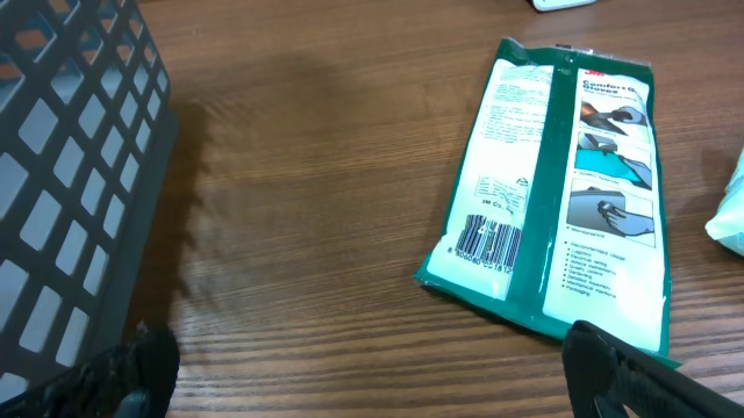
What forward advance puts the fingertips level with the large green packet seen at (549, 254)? 12.1 cm
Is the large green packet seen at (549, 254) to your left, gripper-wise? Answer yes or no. no
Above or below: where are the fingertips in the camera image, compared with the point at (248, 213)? below
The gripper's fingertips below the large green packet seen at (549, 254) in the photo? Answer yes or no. yes
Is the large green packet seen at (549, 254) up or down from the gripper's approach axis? down
